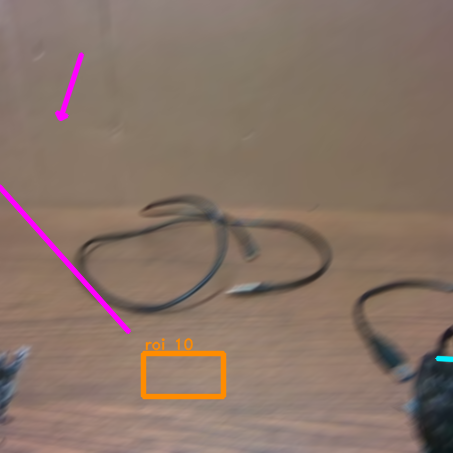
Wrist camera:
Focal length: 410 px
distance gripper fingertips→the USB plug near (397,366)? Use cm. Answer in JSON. {"estimate_cm": 29.0}
